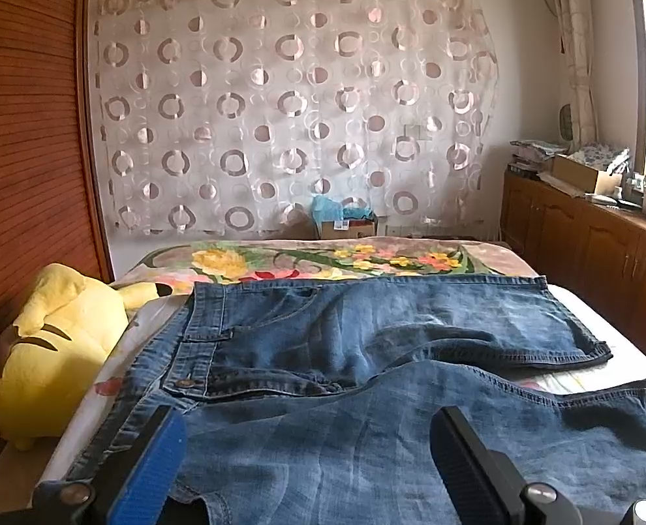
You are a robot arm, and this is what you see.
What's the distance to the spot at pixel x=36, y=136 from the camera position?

~32.4 inches.

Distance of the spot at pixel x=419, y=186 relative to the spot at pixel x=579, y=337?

~72.8 inches.

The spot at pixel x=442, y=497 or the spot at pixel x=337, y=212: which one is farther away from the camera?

The spot at pixel x=337, y=212.

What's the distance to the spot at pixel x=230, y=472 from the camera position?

~8.8 inches.

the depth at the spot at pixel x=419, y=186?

~86.6 inches.

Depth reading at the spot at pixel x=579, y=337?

~17.2 inches.

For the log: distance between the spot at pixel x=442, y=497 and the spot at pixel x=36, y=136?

~44.8 inches.

